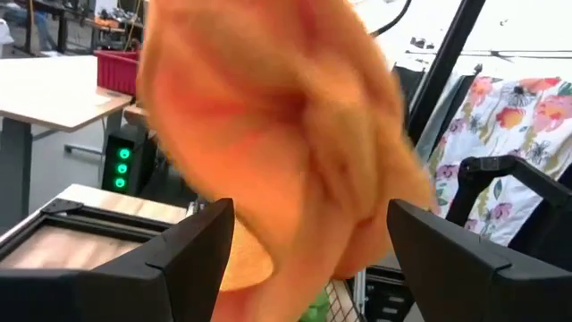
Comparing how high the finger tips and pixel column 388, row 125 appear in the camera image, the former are lower.
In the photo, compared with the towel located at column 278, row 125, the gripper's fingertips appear lower.
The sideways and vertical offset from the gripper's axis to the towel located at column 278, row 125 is 15 mm to the left and 26 mm up.
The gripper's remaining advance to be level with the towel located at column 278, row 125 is 33 mm.
